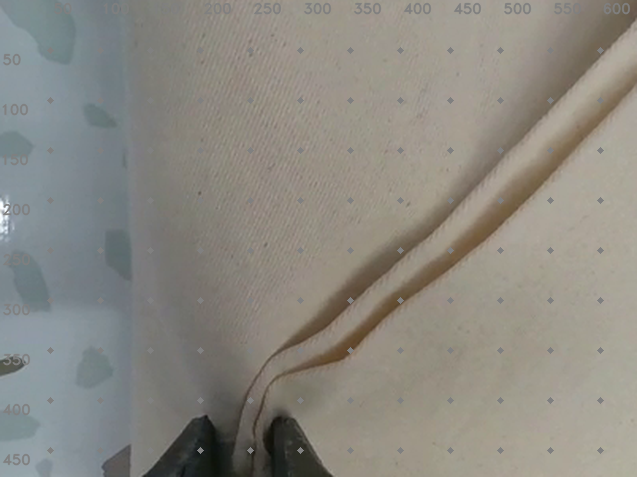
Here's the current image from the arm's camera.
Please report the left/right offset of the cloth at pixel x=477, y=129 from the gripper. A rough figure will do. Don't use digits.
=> Right six centimetres
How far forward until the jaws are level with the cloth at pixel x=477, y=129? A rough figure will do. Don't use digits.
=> Seven centimetres
